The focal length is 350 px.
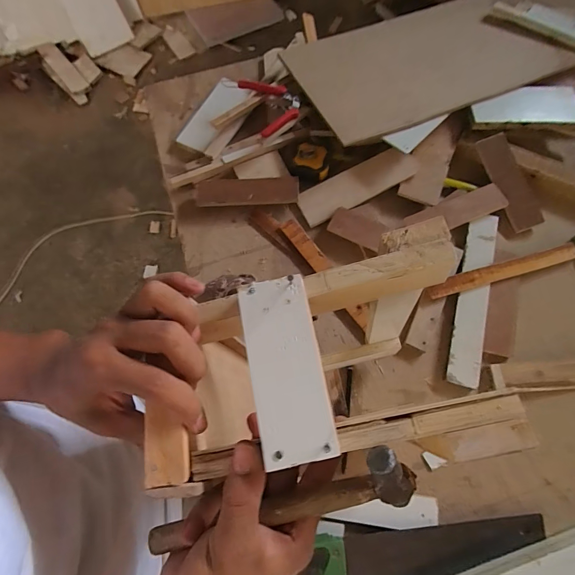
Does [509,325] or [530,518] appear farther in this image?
[509,325]

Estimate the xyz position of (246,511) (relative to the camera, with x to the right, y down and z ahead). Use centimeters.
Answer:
(-2.4, 13.3, 20.9)

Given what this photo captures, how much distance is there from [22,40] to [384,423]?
2.541 meters

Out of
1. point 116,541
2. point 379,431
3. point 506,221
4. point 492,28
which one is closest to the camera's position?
point 379,431

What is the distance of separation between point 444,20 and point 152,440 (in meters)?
0.959

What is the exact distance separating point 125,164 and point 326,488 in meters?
1.717

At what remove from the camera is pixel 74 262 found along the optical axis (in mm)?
1476

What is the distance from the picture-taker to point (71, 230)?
154.5cm

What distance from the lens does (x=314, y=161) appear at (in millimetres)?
697

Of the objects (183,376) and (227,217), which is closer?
(183,376)

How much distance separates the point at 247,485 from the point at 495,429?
15.3cm

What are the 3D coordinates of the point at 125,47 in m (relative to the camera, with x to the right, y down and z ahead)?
(-0.833, -1.229, 1.801)

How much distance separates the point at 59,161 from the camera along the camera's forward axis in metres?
1.693

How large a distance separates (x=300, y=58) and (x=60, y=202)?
4.410 ft

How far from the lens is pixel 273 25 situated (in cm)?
175.8

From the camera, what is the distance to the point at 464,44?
2.402 feet

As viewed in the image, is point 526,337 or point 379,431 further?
point 526,337

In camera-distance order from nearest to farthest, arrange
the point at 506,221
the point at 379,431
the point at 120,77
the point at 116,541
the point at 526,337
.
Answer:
the point at 379,431, the point at 116,541, the point at 526,337, the point at 506,221, the point at 120,77

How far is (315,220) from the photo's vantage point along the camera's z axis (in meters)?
0.675

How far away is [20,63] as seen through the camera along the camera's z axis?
1839mm

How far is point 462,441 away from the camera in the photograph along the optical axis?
212mm

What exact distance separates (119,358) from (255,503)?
4.86 inches

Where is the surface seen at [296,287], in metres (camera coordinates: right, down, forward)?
(0.006, 0.000, 0.236)
